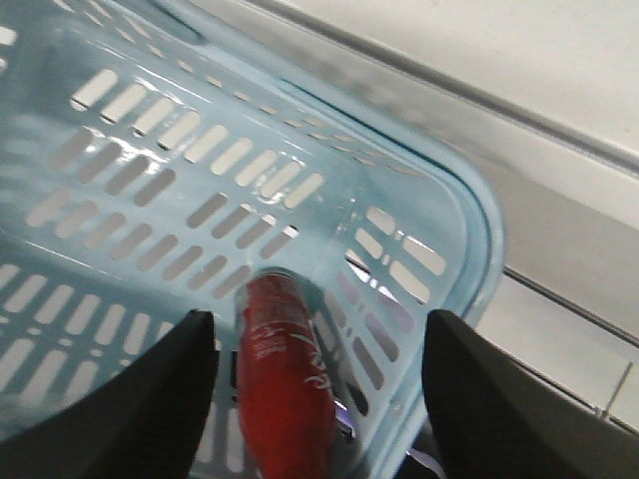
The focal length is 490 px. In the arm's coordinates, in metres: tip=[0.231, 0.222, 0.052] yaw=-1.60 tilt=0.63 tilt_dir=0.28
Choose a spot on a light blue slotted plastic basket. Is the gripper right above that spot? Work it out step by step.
Light blue slotted plastic basket: at (453, 199)
Going straight down, the gripper lands at: (375, 343)
Offset right in the picture ≈ 0.039 m
Offset up in the picture ≈ 0.058 m
Picture right, in the arm's axes = (cos(yaw), sin(yaw)) = (cos(-1.60), sin(-1.60)) = (-0.029, -1.000)
Picture up, in the arm's axes = (-sin(yaw), cos(yaw)) = (1.000, -0.029)
Move = offset right × picture right + offset up × picture up = 0.039 × (-0.029, -1.000) + 0.058 × (1.000, -0.029) = (0.057, -0.041) m
Goal = tip + move = (0.231, 0.222) + (0.057, -0.041) = (0.288, 0.181) m
Length of the move = √(0.057² + (-0.041)²) = 0.070 m
Lined up (within 0.02 m)? 0.070 ≥ 0.02, so no
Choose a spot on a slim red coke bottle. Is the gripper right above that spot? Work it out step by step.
Slim red coke bottle: at (284, 384)
Going straight down, the gripper lands at: (375, 343)
Offset right in the picture ≈ -0.046 m
Offset up in the picture ≈ -0.022 m
Picture right, in the arm's axes = (cos(yaw), sin(yaw)) = (cos(-1.60), sin(-1.60)) = (-0.029, -1.000)
Picture up, in the arm's axes = (-sin(yaw), cos(yaw)) = (1.000, -0.029)
Move = offset right × picture right + offset up × picture up = -0.046 × (-0.029, -1.000) + (-0.022) × (1.000, -0.029) = (-0.021, 0.047) m
Goal = tip + move = (0.231, 0.222) + (-0.021, 0.047) = (0.210, 0.269) m
Length of the move = √((-0.021)² + 0.047²) = 0.051 m
Lined up (within 0.02 m)? 0.051 ≥ 0.02, so no
